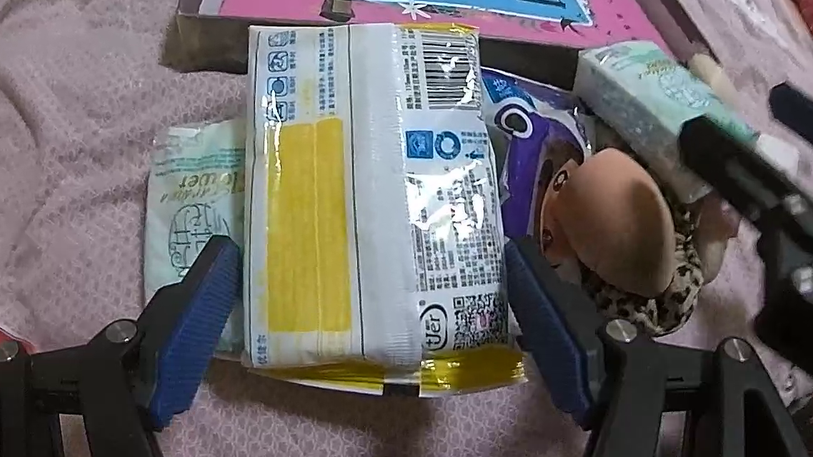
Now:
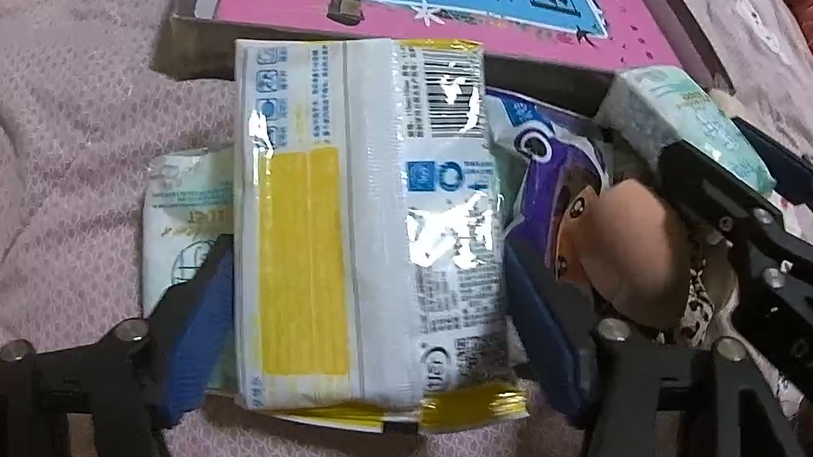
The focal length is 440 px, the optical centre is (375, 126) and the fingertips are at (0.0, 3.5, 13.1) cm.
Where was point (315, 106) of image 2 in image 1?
[321, 83]
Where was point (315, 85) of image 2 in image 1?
[322, 64]
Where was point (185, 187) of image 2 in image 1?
[185, 154]
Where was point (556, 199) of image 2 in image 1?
[539, 173]
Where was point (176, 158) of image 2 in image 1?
[178, 130]
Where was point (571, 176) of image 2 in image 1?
[553, 149]
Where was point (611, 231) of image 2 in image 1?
[594, 202]
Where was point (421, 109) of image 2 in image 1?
[419, 84]
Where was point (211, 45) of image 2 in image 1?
[215, 41]
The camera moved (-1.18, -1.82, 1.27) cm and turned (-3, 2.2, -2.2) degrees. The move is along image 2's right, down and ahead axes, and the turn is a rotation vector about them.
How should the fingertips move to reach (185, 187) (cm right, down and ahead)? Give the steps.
In image 1: (185, 154)
Lens distortion: small
Without the rotation = (185, 154) rotated by (3, -2.2, 2.2) degrees = (164, 123)
Parallax in y = 123 - 187 = -64 px
Pixels from centre = 123 - 126 = -3 px
Depth = (focal length * move down - pixels from centre * move ahead) / parallax = (440 * (-1.82) - (-3) * 1.27) / (-64) = (-800.8 - (-3.81)) / (-64) = -796.99 / (-64) = 12.5 cm
Right of the camera ≈ -5.8 cm
Down from the camera ≈ 1.9 cm
Offset = (right, down, depth) - fingertips = (-5.8, 1.9, 12.5) - (0.0, 3.5, 13.1) = (-5.8, -1.6, -0.6) cm
Between the fingers? no
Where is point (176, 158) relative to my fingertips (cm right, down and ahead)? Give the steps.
In image 1: (178, 130)
Lens distortion: small
Without the rotation = (178, 130) rotated by (3, -2.2, 2.2) degrees = (158, 99)
Parallax in y = 99 - 158 = -59 px
Pixels from centre = 99 - 126 = -27 px
Depth = (focal length * move down - pixels from centre * move ahead) / parallax = (440 * (-1.82) - (-27) * 1.27) / (-59) = (-800.8 - (-34.29)) / (-59) = -766.51 / (-59) = 13.0 cm
Right of the camera ≈ -6.4 cm
Down from the camera ≈ 1.0 cm
Offset = (right, down, depth) - fingertips = (-6.4, 1.0, 13.0) - (0.0, 3.5, 13.1) = (-6.4, -2.5, -0.1) cm
Between the fingers? no
